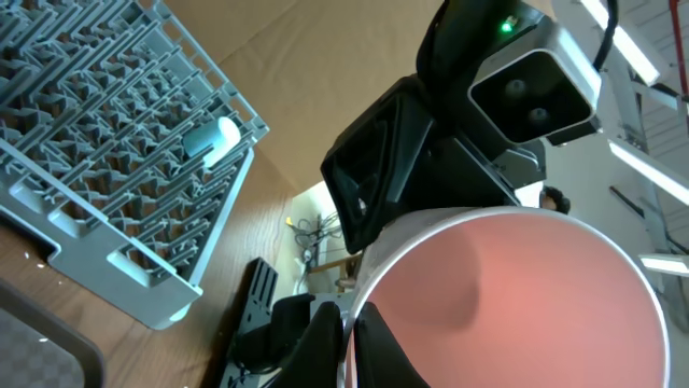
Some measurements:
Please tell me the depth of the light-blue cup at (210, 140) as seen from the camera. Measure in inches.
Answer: approximately 24.5in
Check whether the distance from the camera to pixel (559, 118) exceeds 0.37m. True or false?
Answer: false
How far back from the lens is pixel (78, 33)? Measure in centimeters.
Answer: approximately 55.6cm
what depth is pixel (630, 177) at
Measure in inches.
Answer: approximately 143.6in
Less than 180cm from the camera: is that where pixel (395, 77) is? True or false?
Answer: true
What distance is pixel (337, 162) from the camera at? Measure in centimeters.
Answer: approximately 19.1cm
